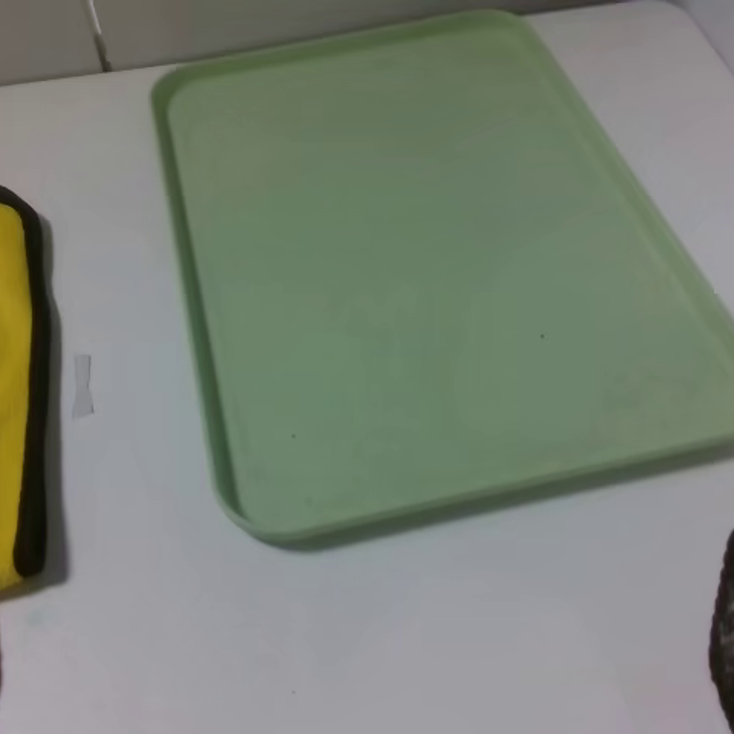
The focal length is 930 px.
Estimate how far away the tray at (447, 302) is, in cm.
51.7
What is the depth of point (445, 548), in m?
0.41
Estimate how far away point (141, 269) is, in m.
0.52
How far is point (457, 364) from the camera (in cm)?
47.0
